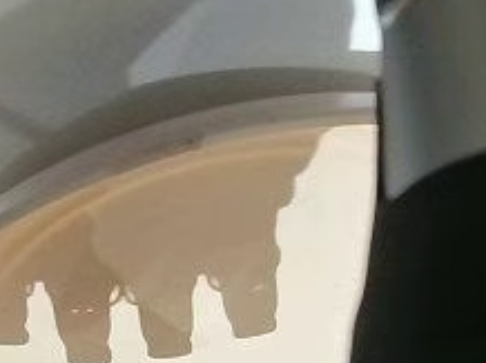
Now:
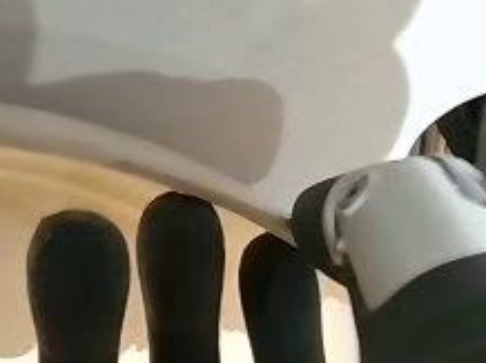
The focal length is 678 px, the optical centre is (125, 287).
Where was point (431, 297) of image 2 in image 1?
on the gripper
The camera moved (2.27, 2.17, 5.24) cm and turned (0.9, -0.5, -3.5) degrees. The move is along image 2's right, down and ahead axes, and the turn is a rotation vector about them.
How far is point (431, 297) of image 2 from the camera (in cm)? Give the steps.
Match in image 1: it moves with the camera, so can't triangulate
Depth ≈ 6.0 cm
